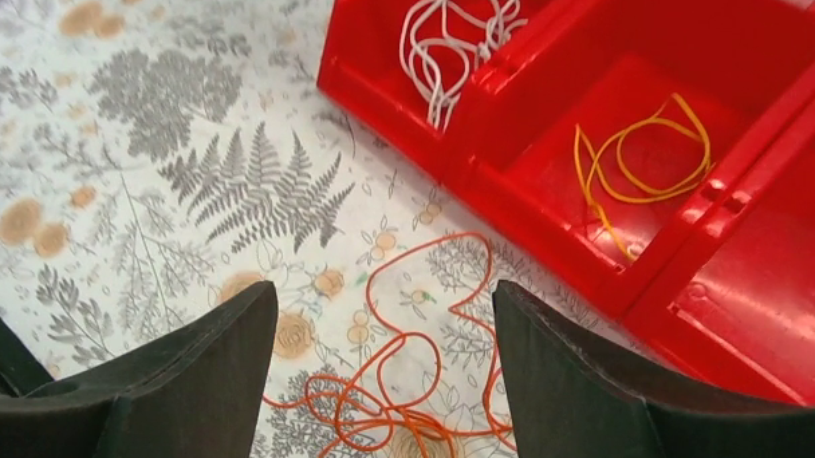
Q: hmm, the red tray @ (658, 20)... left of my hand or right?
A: right
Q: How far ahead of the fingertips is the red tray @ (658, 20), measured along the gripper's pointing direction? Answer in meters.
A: 0.215
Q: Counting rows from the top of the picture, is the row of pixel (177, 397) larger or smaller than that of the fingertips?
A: larger
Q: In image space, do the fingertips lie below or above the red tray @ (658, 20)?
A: below
